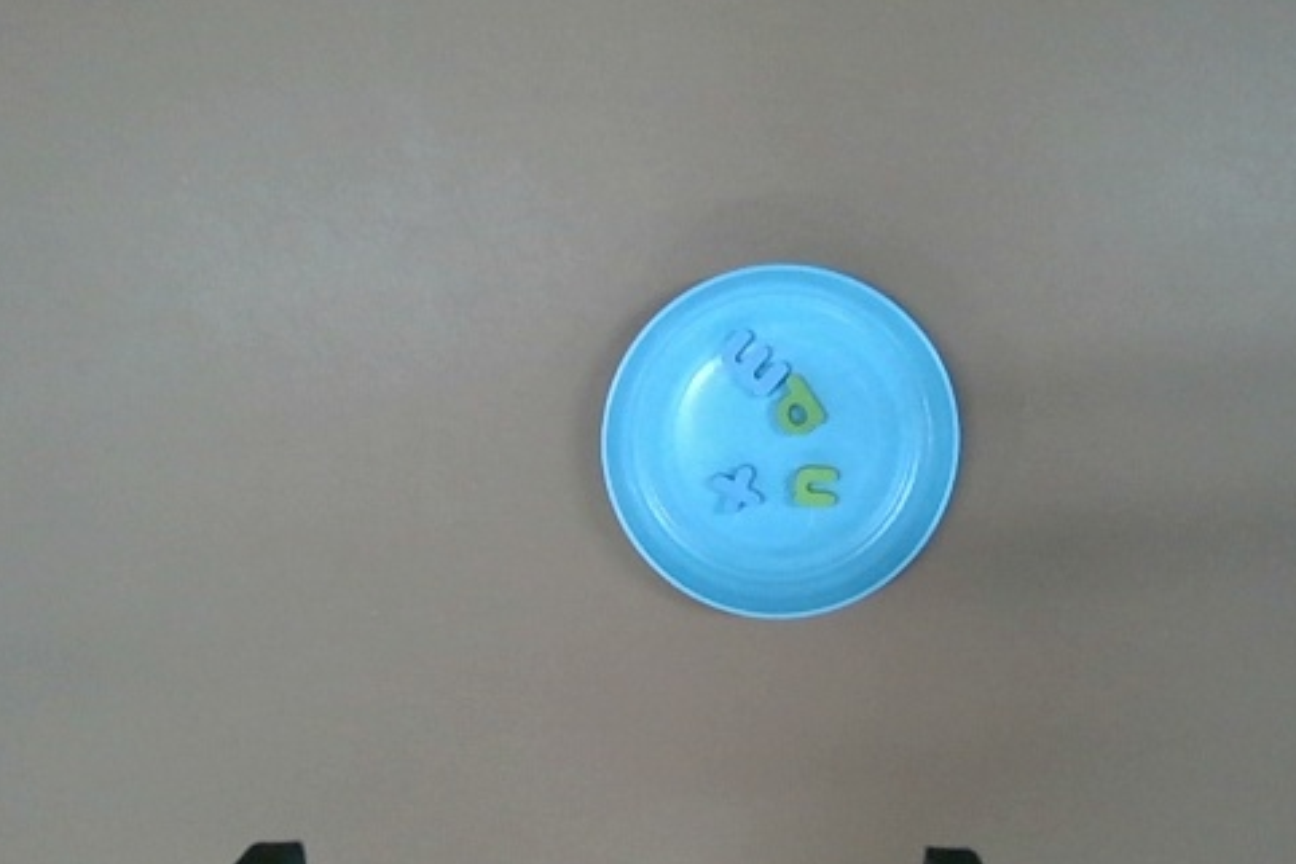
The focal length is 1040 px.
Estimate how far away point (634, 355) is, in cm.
57.7
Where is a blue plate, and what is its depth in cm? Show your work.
Pixel: (782, 436)
Edge pixels: (602, 441), (959, 441)
Size in the image = 959 − 602 = 357 px
Physical size ≈ 20.0 cm
Depth = focal length × physical size / size in the image = 1040 × 20.0 / 357 = 58.3 cm
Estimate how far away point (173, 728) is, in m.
0.653
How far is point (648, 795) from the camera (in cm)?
65.2
